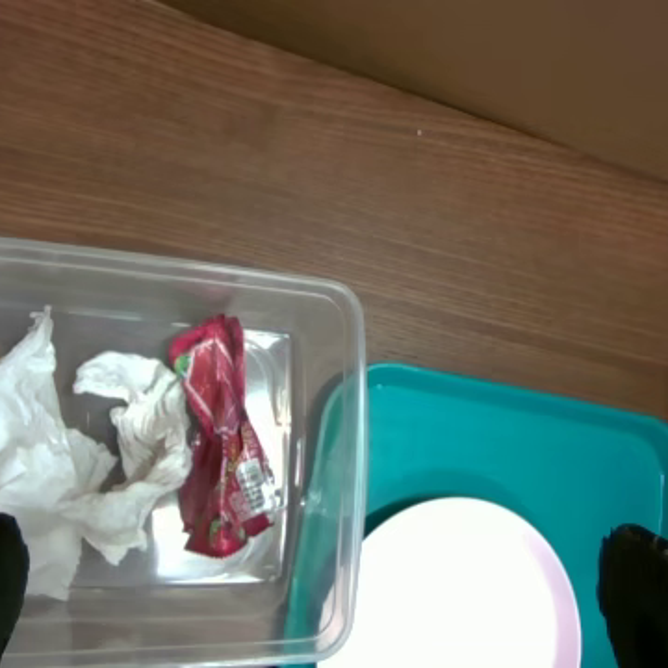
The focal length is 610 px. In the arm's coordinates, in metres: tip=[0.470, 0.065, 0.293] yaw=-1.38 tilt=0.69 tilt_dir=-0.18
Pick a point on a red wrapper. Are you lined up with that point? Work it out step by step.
Red wrapper: pixel (225, 498)
Going straight down, the gripper lands at: (184, 471)
Offset right in the picture ≈ 0.023 m
Offset up in the picture ≈ -0.016 m
Picture right, in the arm's axes = (cos(yaw), sin(yaw)) = (cos(-1.38), sin(-1.38)) = (0.190, -0.982)
Picture up, in the arm's axes = (-sin(yaw), cos(yaw)) = (0.982, 0.190)
Move = offset right · picture right + offset up · picture up = 0.023 · (0.190, -0.982) + (-0.016) · (0.982, 0.190) = (-0.011, -0.026) m
New position = tip + move = (0.470, 0.065) + (-0.011, -0.026) = (0.459, 0.039) m
Length of the move = √((-0.011)² + (-0.026)²) = 0.028 m
Lined up (within 0.02 m)? 0.028 ≥ 0.02, so no
